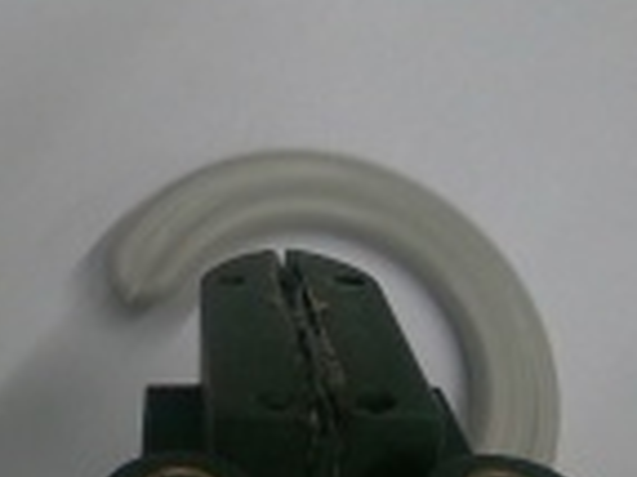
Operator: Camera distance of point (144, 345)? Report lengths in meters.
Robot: Approximately 0.135 m.
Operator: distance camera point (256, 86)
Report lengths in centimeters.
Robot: Looks like 15.7 cm.
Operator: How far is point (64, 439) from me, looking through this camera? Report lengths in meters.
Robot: 0.127 m or so.
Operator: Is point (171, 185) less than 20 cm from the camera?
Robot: Yes
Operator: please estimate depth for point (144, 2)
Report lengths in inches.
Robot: About 6.3 in from the camera.
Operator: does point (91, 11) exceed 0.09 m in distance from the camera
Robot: Yes
